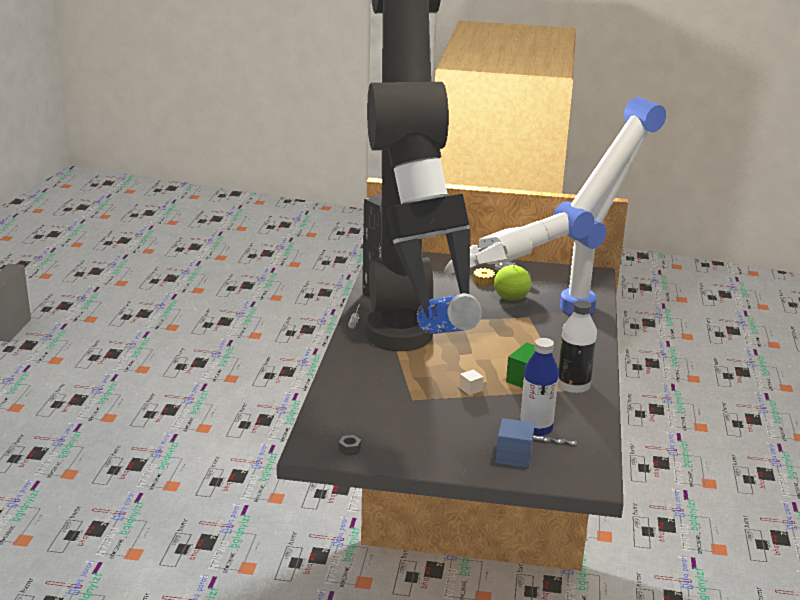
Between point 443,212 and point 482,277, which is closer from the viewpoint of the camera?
point 443,212

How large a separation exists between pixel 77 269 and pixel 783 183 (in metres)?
2.701

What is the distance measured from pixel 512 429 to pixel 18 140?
3.712 metres

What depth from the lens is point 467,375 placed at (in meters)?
2.040

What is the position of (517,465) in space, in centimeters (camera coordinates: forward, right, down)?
(184.5, 18.7, 26.4)

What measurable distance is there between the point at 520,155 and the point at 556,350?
112.1cm

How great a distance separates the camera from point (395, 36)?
180.8 centimetres

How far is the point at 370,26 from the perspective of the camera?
455.7 cm

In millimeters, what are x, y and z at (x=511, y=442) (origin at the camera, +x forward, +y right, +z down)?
(1828, 176, 225)

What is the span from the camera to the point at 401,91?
5.520 feet

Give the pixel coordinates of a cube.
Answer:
(515,442)

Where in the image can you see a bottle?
(540, 388)

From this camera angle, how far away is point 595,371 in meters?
2.125

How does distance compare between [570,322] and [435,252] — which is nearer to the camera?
[570,322]

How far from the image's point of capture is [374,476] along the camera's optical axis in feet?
5.959

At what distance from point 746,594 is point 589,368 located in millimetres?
1134

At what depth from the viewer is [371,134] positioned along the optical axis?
172.1 centimetres

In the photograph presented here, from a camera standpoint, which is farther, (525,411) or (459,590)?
(459,590)

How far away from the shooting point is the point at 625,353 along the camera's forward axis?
392.4 centimetres
